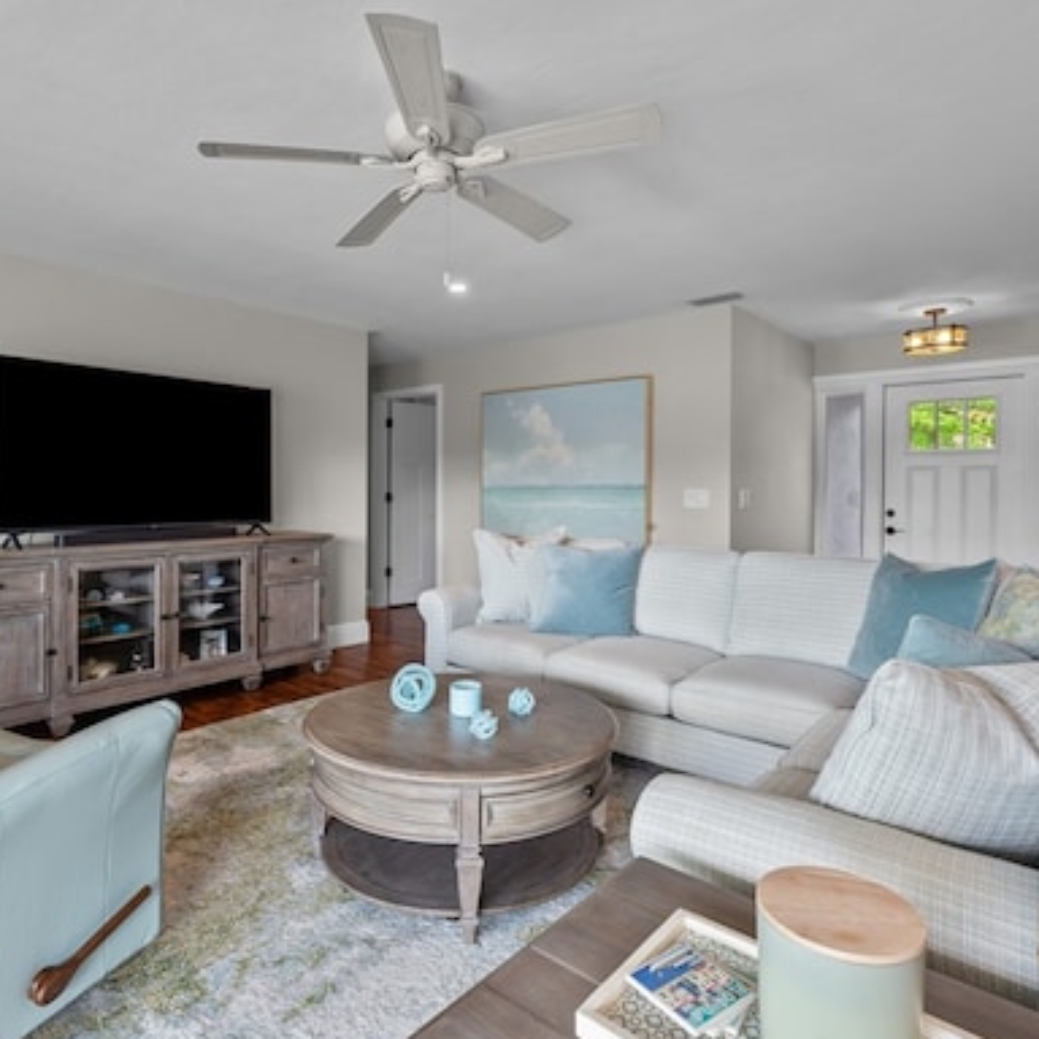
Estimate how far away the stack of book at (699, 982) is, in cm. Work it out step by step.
Edge pixels: (647, 959), (741, 1026)
Real size ≈ 13.2 cm
Size in the image = √((741 - 647)² + (1026 - 959)²) = 115 px
Focal length ≈ 700 px
Distance = focal length · real size / size in the image = 700 · 13.2 / 115 = 80.3 cm
